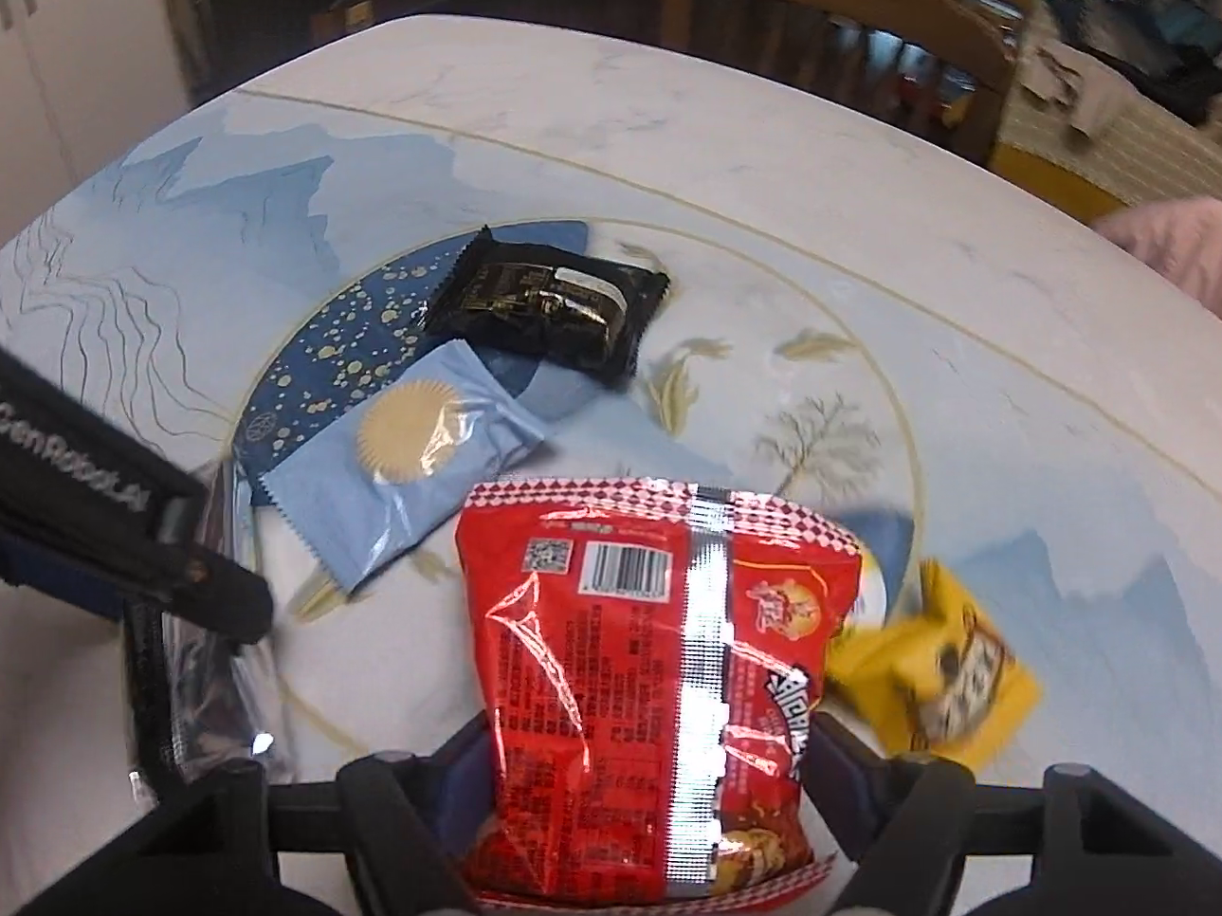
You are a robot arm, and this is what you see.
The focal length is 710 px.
> Which side of centre would the yellow packet near (x=939, y=683) appear on in a copy of this photo wrongly mirrored left-to-right twice, left or right?
right
> Seen from the reverse side of a transparent slide of this photo, which side of the brown Oreo packet near (x=543, y=302) is the yellow packet near (x=939, y=683) on: left or right?
left
